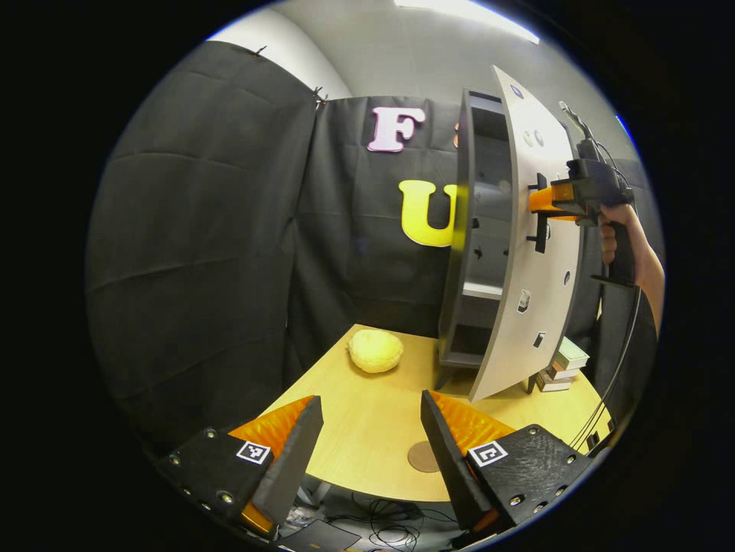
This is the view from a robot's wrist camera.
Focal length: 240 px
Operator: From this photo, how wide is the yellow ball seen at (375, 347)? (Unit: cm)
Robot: 17.7 cm
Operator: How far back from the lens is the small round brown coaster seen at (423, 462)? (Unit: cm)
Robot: 39.2 cm
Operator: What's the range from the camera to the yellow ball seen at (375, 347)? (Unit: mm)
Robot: 752 mm
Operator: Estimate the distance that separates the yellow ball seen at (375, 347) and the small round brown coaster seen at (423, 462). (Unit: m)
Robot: 0.435 m
